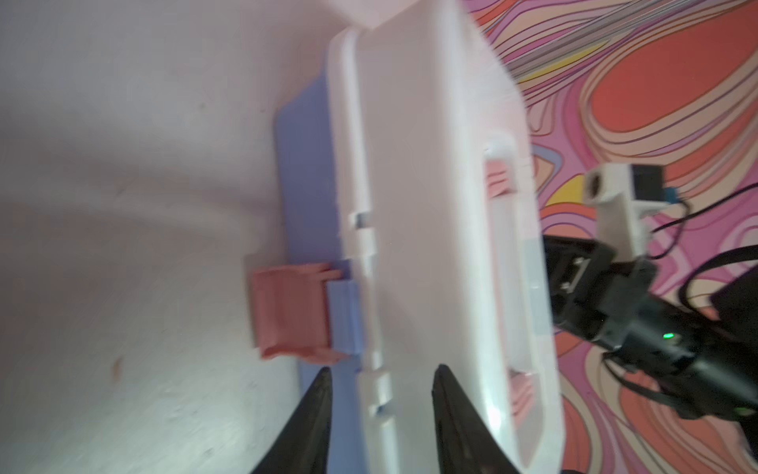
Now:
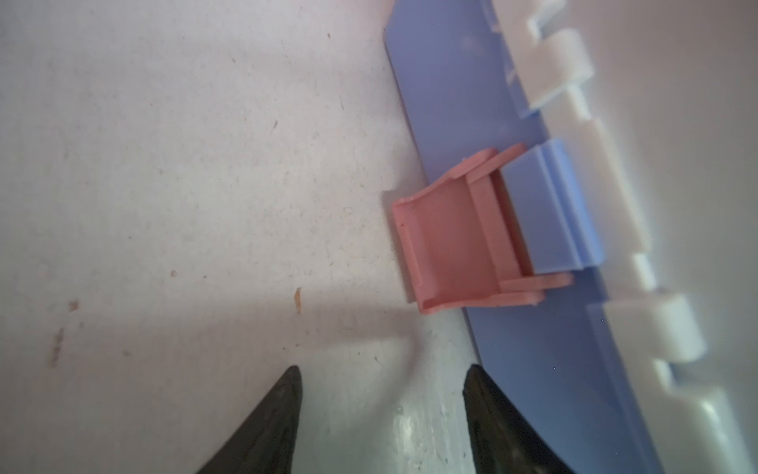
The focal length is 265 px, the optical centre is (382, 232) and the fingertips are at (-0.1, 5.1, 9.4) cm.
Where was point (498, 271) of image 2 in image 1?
[316, 341]
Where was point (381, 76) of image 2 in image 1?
[263, 152]
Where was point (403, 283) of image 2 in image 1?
[251, 331]
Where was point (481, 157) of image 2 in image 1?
[318, 267]
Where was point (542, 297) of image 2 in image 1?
[334, 362]
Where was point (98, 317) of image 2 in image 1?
out of view
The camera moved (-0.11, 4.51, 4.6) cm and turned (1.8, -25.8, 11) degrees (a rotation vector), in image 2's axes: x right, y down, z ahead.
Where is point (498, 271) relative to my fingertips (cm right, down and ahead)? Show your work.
Match in image 1: (316, 341)
Lens distortion: small, but non-square pixels can throw off triangulation
Depth ≈ 9.1 cm
Right of the camera = (x - centre x) · depth / focal length = (498 - 382) · 9.1 / 265 = 4.0 cm
Down from the camera = (y - centre y) · depth / focal length = (271 - 232) · 9.1 / 265 = 1.3 cm
Offset = (right, down, depth) - fingertips = (4.0, 1.3, 9.1) - (-0.1, 5.1, 9.4) = (4.1, -3.8, -0.3) cm
Would closing now pinch that exact spot? no
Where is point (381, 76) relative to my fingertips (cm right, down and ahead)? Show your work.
Match in image 1: (263, 152)
Lens distortion: small
Corrected for the turn = (263, 152) rotated by (-1.8, 25.8, -11) degrees = (379, 179)
Parallax in y = 179 - 76 = 103 px
Pixels from centre = 179 - 232 = -53 px
Depth = (focal length · move down - pixels from centre · move ahead) / parallax = (265 · 4.51 - (-53) · 4.6) / 103 = (1195.15 - (-243.8)) / 103 = 1438.95 / 103 = 14.0 cm
Right of the camera ≈ -0.1 cm
Down from the camera ≈ -7.7 cm
Offset = (right, down, depth) - fingertips = (-0.1, -7.7, 14.0) - (-0.1, 5.1, 9.4) = (0.0, -12.8, 4.6) cm
Would closing now pinch that exact spot? no
